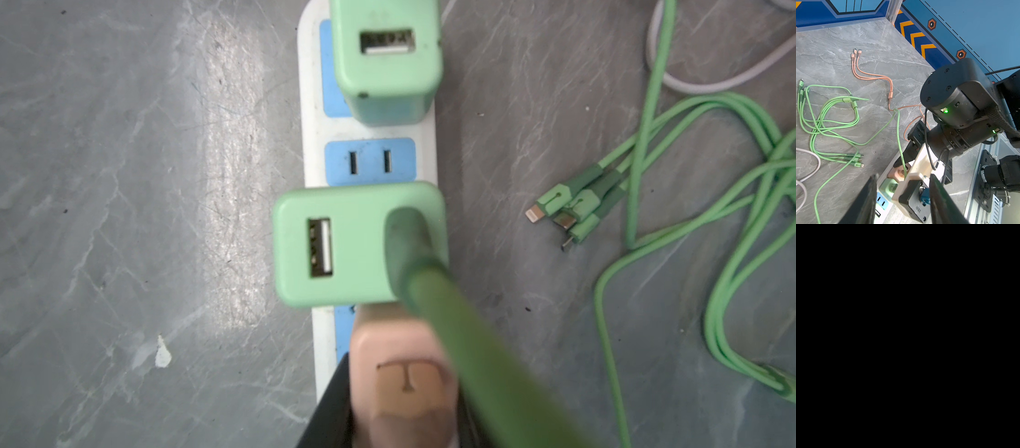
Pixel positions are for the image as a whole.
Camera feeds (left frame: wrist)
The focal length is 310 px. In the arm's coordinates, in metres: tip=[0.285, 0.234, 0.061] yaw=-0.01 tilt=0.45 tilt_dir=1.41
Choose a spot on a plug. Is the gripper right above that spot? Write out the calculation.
Plug: pixel (400, 400)
Going straight down, the gripper lands at: (402, 366)
Gap right in the picture ≈ -0.003 m
Gap up in the picture ≈ 0.010 m (measured parallel to the ground, though from here the point appears below the landing spot)
Picture right, in the arm's axes = (cos(yaw), sin(yaw)) = (cos(-0.01), sin(-0.01)) = (1.000, -0.010)
Picture up, in the arm's axes = (-sin(yaw), cos(yaw)) = (0.010, 1.000)
Move = gap right × picture right + gap up × picture up = -0.003 × (1.000, -0.010) + 0.010 × (0.010, 1.000) = (-0.003, 0.010) m
Goal = tip + move = (0.285, 0.234) + (-0.003, 0.010) = (0.282, 0.244) m
Length of the move = √((-0.003)² + 0.010²) = 0.010 m
Lined up (within 0.02 m)? 0.010 < 0.02, so yes
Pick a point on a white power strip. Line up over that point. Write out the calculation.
White power strip: pixel (313, 173)
Going straight down, the gripper lands at: (402, 366)
Gap right in the picture ≈ -0.029 m
Gap up in the picture ≈ 0.056 m
Picture right, in the arm's axes = (cos(yaw), sin(yaw)) = (cos(-0.01), sin(-0.01)) = (1.000, -0.010)
Picture up, in the arm's axes = (-sin(yaw), cos(yaw)) = (0.010, 1.000)
Move = gap right × picture right + gap up × picture up = -0.029 × (1.000, -0.010) + 0.056 × (0.010, 1.000) = (-0.028, 0.056) m
Goal = tip + move = (0.285, 0.234) + (-0.028, 0.056) = (0.257, 0.290) m
Length of the move = √((-0.028)² + 0.056²) = 0.063 m
Already lined up (within 0.02 m)? 0.063 ≥ 0.02, so no
